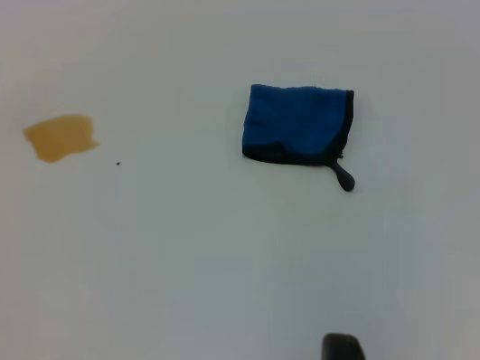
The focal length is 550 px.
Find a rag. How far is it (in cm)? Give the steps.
Pixel: (298, 126)
Opposite edges: (244, 130), (346, 140)
Apparent size = √((346 − 244)² + (140 − 130)²) = 102 px
Physical size ≈ 11.2 cm
Distance from the camera = focal length × physical size / apparent size = 550 × 11.2 / 102 = 60.4 cm
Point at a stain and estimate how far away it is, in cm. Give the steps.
Pixel: (58, 137)
Opposite edges: (32, 146), (92, 126)
Apparent size = √((92 − 32)² + (146 − 126)²) = 63 px
Physical size ≈ 6.8 cm
Distance from the camera = focal length × physical size / apparent size = 550 × 6.8 / 63 = 59.4 cm
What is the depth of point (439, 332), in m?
0.493
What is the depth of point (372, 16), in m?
0.720
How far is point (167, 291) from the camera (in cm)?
51.5
